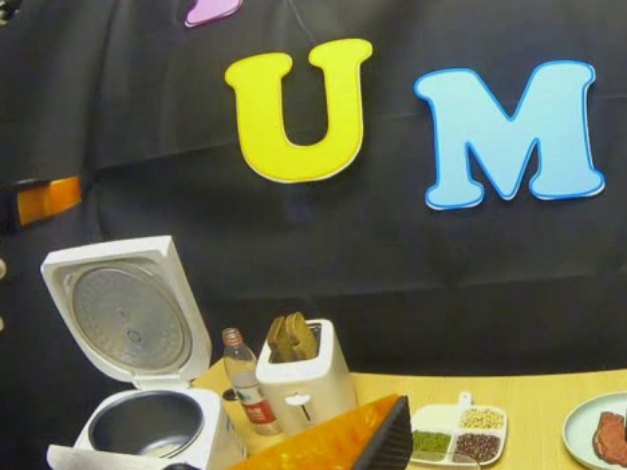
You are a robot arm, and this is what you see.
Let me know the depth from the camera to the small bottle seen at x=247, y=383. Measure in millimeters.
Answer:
Around 665 mm
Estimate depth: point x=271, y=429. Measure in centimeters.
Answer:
Around 67.9 cm
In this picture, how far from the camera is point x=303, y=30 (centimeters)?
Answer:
Around 84.1 cm
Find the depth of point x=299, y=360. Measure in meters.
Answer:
Around 0.654 m
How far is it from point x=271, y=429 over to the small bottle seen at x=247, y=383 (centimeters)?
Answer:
Around 10.5 cm
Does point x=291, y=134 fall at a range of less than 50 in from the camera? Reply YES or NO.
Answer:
YES
